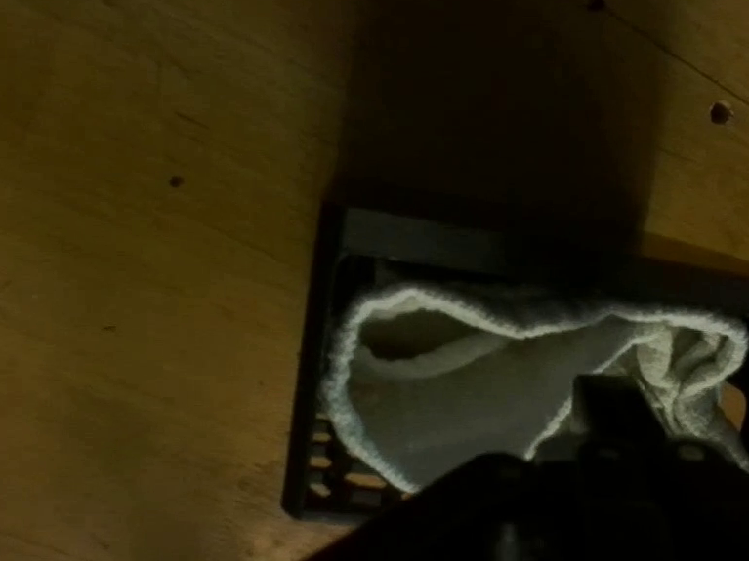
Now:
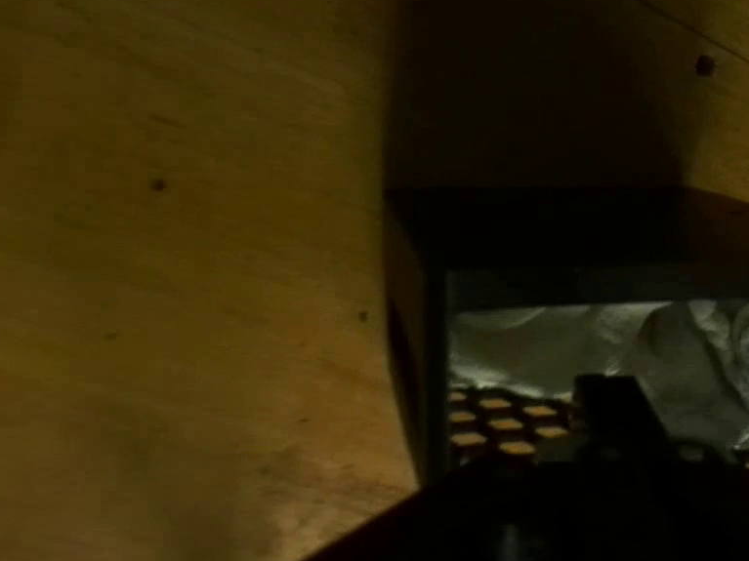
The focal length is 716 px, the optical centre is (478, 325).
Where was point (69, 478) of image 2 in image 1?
[43, 473]
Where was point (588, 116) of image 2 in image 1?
[601, 151]
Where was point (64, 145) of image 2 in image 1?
[83, 133]
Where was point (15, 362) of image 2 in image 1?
[4, 346]
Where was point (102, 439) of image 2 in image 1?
[82, 435]
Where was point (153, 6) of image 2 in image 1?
[186, 7]
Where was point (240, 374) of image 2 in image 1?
[231, 379]
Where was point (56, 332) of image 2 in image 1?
[50, 319]
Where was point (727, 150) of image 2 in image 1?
[736, 197]
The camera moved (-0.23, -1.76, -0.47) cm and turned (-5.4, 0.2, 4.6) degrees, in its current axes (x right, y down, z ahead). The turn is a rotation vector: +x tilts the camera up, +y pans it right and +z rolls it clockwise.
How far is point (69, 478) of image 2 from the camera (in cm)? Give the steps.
In image 1: (43, 473)
Lens distortion: small
Without the rotation = (43, 473) rotated by (5.4, -0.2, -4.6) degrees = (57, 438)
Shift in y = 438 - 478 = -40 px
Pixels from centre = 438 - 325 = 113 px
Depth = (focal length * move down - pixels from centre * move ahead) / shift = (716 * (-1.76) - 113 * (-0.47)) / (-40) = (-1260.16 - (-53.11)) / (-40) = -1207.05 / (-40) = 30.2 cm
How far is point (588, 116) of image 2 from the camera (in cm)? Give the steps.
In image 1: (601, 151)
Lens distortion: small
Without the rotation = (601, 151) rotated by (5.4, -0.2, -4.6) degrees = (584, 68)
Shift in y = 68 - 116 = -48 px
Pixels from centre = 68 - 325 = -257 px
Depth = (focal length * move down - pixels from centre * move ahead) / shift = (716 * (-1.76) - (-257) * (-0.47)) / (-48) = (-1260.16 - 120.79) / (-48) = -1380.95 / (-48) = 28.8 cm
